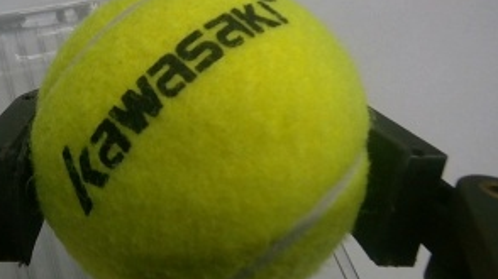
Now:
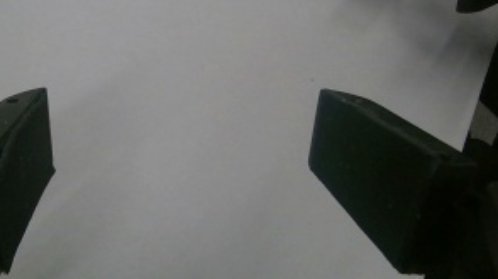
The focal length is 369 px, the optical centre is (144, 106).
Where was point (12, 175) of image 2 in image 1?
on the gripper
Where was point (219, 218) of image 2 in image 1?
out of view
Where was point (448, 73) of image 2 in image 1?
out of view
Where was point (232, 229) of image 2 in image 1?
out of view
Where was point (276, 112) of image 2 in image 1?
out of view
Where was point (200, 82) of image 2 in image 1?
out of view
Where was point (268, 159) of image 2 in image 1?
out of view
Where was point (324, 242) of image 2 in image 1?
out of view
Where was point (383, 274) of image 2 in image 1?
out of view
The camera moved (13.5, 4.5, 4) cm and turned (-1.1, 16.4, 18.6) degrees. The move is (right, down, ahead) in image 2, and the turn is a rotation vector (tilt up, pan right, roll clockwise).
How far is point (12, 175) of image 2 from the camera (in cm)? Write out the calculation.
Same point in image 1: it moves with the camera, so can't triangulate
Estimated depth ~ 7.7 cm
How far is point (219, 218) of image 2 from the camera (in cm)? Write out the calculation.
Same point in image 1: out of view, so can't triangulate
Estimated depth ~ 18.1 cm
